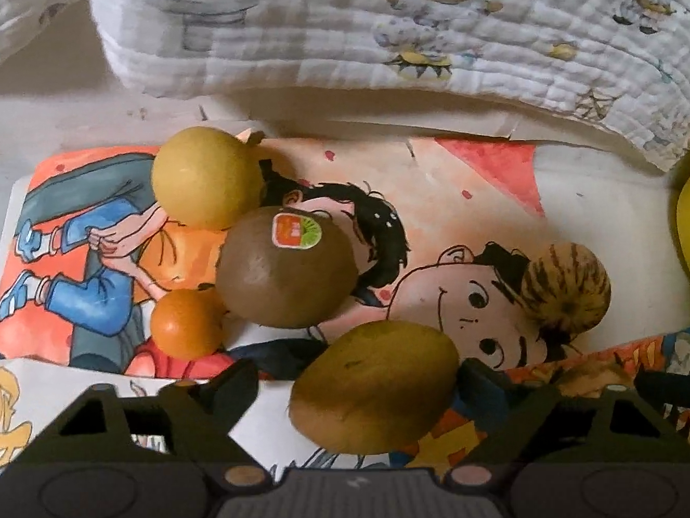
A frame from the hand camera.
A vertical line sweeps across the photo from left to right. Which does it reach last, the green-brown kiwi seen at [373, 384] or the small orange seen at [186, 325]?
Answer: the green-brown kiwi
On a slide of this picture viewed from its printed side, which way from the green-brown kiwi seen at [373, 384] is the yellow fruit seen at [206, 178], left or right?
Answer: left
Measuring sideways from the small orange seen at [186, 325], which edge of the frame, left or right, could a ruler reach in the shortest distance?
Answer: left
